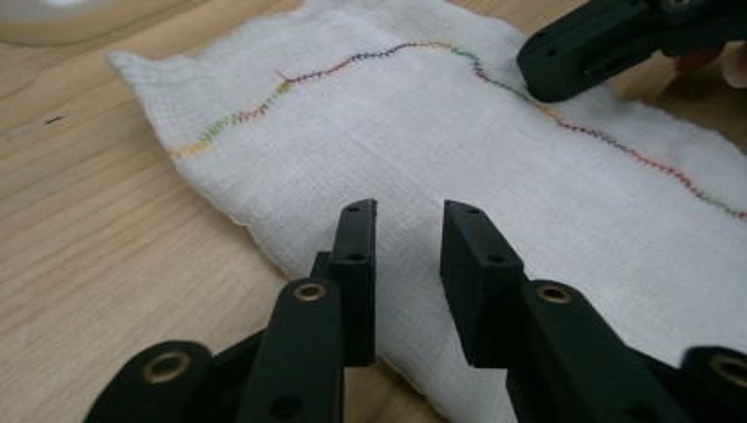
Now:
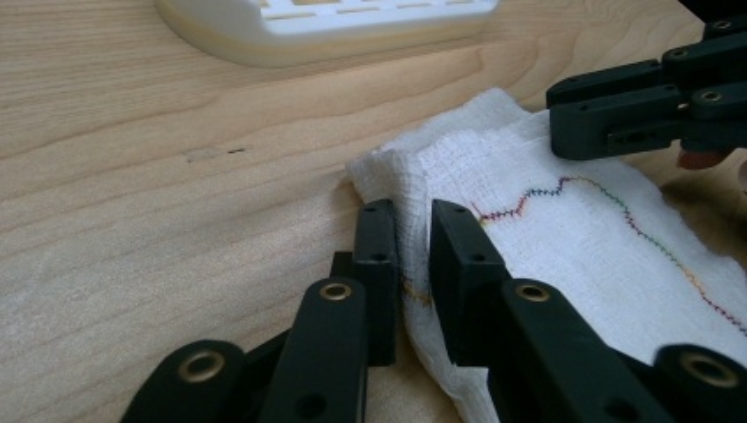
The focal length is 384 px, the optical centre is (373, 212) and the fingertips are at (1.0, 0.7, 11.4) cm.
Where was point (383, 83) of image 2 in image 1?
[205, 23]
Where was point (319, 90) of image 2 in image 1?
[137, 47]
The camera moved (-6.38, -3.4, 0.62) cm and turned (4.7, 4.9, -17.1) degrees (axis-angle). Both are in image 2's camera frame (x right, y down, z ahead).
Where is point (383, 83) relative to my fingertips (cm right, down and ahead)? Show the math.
In image 1: (205, 23)
Lens distortion: small
Without the rotation = (205, 23) rotated by (-4.7, -4.9, 17.1) degrees = (232, 10)
Shift in x = 232 - 383 = -151 px
Pixels from centre = 232 - 373 = -141 px
Depth = (focal length * move right - pixels from centre * move ahead) / shift = (384 * (-6.38) - (-141) * 0.62) / (-151) = (-2449.92 - (-87.42)) / (-151) = -2362.5 / (-151) = 15.6 cm
Right of the camera = (x - centre x) * depth / focal length = (383 - 373) * 15.6 / 384 = 0.4 cm
Down from the camera = (y - centre y) * depth / focal length = (83 - 212) * 15.6 / 384 = -5.2 cm
From the fingertips = (right, down, depth) - fingertips = (0.4, -5.2, 15.6) - (1.0, 0.7, 11.4) = (-0.6, -5.9, 4.2) cm
Between the fingers? no
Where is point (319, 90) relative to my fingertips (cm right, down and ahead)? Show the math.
In image 1: (137, 47)
Lens distortion: small
Without the rotation = (137, 47) rotated by (-4.7, -4.9, 17.1) degrees = (157, 9)
Shift in x = 157 - 319 = -162 px
Pixels from centre = 157 - 373 = -216 px
Depth = (focal length * move right - pixels from centre * move ahead) / shift = (384 * (-6.38) - (-216) * 0.62) / (-162) = (-2449.92 - (-133.92)) / (-162) = -2316 / (-162) = 14.3 cm
Right of the camera = (x - centre x) * depth / focal length = (319 - 373) * 14.3 / 384 = -2.0 cm
Down from the camera = (y - centre y) * depth / focal length = (90 - 212) * 14.3 / 384 = -4.5 cm
From the fingertips = (right, down, depth) - fingertips = (-2.0, -4.5, 14.3) - (1.0, 0.7, 11.4) = (-3.0, -5.2, 2.9) cm
Between the fingers? no
